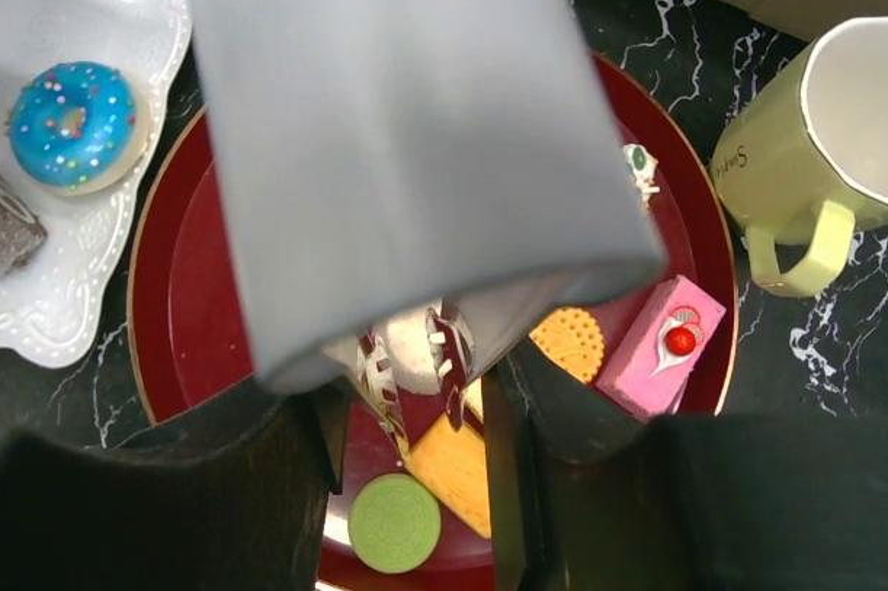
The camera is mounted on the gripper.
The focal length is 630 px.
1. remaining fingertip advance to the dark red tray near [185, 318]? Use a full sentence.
The forward distance from the fingertips along the approach axis to the dark red tray near [185, 318] is 3.9 inches.
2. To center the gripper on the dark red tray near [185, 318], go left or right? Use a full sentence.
Horizontally, the dark red tray near [185, 318] is offset from the gripper to the left.
